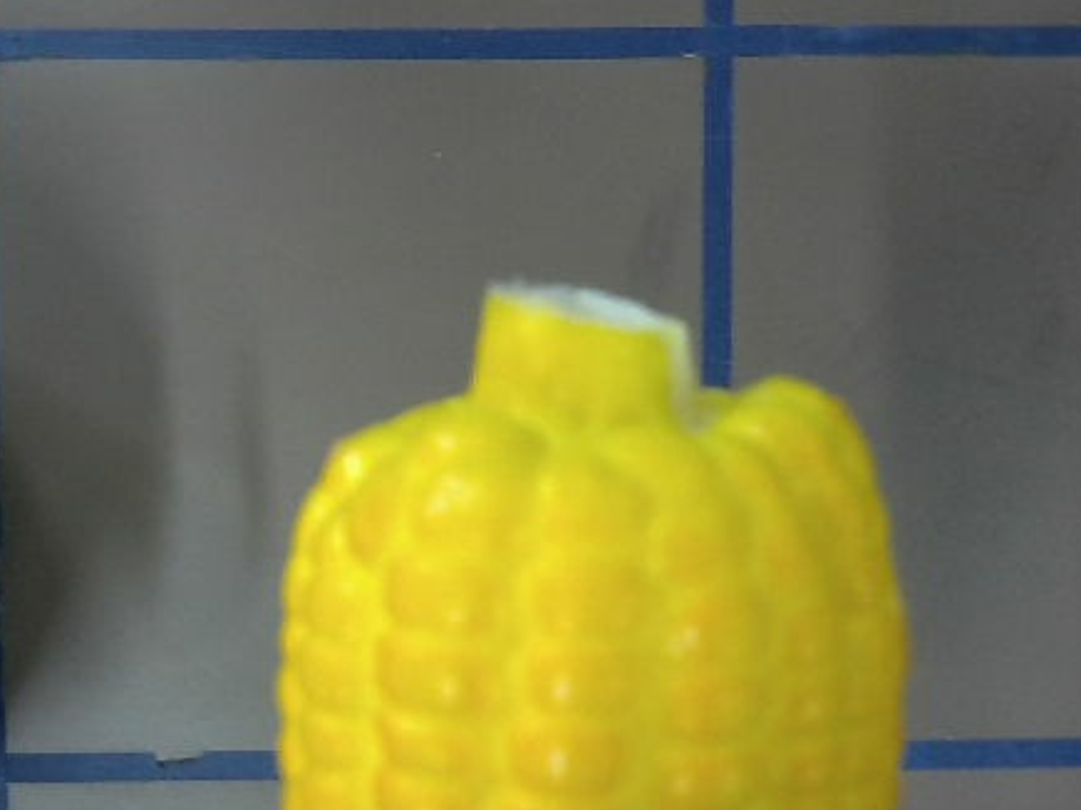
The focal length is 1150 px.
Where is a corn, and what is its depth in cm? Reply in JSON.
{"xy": [591, 689], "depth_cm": 10.1}
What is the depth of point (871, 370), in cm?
37.8
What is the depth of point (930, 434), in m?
0.380
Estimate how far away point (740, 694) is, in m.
0.104
